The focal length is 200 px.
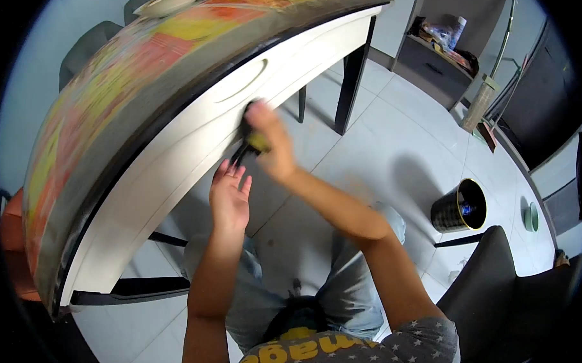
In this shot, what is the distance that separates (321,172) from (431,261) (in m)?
0.768

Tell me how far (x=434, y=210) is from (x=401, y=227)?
2.184 ft

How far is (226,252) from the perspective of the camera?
0.296m

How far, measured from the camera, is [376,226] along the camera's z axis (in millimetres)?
312

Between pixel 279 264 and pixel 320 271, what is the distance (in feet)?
0.607

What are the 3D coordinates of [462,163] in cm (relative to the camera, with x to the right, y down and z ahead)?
(118.6, -11.1, 96.6)

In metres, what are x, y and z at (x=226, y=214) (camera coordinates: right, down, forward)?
(-0.100, 0.053, 0.295)

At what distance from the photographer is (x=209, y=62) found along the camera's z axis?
0.162m

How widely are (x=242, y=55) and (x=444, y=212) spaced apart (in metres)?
1.045

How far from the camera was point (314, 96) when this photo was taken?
1.216 meters

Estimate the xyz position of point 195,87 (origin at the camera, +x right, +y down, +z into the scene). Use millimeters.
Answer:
(-94, -92, 161)

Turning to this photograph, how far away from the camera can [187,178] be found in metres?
0.290

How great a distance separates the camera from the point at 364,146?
1.006m

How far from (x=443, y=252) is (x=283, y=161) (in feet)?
3.294

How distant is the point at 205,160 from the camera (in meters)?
0.298

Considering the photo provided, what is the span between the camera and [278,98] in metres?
0.344

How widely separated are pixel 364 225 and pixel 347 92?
65.8cm

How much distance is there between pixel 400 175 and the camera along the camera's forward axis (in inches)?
37.29
